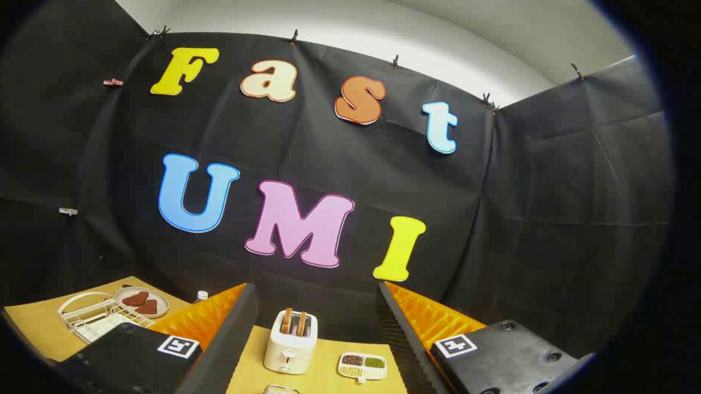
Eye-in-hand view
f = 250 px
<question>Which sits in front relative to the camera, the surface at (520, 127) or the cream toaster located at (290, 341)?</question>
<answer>cream toaster located at (290, 341)</answer>
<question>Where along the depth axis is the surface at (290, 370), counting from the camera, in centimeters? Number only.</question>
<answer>46.8</answer>
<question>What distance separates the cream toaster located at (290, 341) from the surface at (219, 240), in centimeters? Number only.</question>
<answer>50.9</answer>
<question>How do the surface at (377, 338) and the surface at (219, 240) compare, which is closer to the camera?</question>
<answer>surface at (219, 240)</answer>
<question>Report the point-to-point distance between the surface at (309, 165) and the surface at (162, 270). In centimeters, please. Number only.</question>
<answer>79.0</answer>
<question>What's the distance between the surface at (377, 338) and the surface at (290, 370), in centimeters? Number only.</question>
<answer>57.8</answer>
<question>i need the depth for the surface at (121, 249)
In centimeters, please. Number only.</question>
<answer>69.7</answer>
